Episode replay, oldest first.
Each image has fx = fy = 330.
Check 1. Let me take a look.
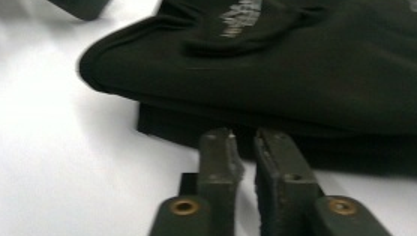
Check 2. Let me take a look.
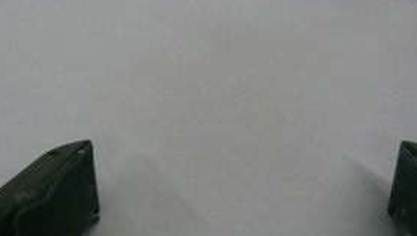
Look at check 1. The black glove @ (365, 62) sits 3.9 inches from the camera.
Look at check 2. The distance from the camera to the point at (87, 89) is 4.8 inches.
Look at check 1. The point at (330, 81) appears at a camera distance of 4.2 inches.
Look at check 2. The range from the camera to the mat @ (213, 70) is 4.9 inches.
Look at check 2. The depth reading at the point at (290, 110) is 4.5 inches.
